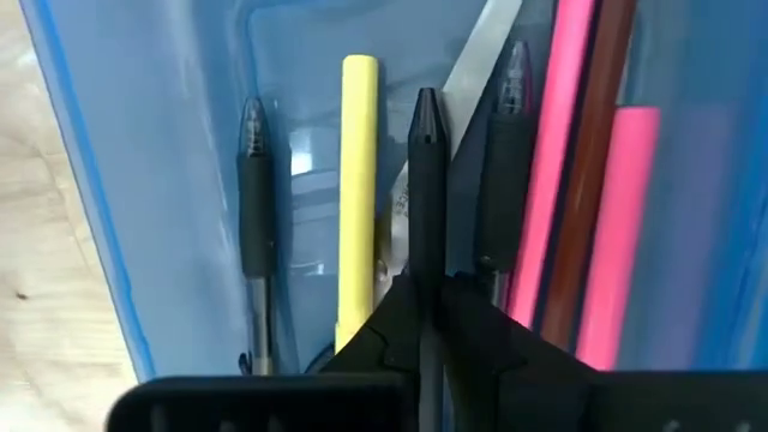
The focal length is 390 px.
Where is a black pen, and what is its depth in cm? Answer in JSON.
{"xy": [505, 174], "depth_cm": 9.3}
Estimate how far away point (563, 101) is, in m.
0.086
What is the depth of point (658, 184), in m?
0.090
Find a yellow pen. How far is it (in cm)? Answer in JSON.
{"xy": [361, 65], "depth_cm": 9.4}
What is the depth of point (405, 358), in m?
0.063
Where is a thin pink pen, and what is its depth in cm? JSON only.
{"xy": [558, 72], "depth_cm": 8.5}
